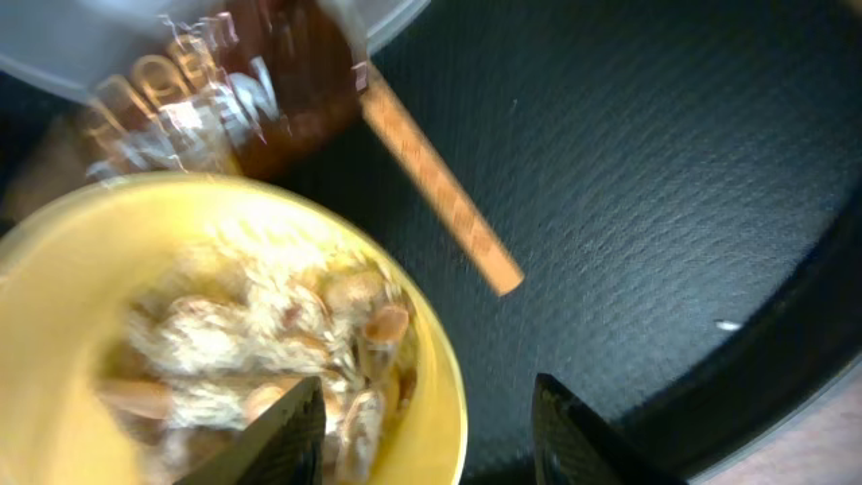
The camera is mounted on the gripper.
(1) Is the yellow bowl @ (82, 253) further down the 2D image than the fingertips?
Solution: No.
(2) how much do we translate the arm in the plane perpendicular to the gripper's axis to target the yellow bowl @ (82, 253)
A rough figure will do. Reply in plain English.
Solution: Slide 87 millimeters left and 22 millimeters up.
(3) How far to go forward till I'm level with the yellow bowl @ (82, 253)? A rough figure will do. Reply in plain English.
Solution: It's 26 millimeters.
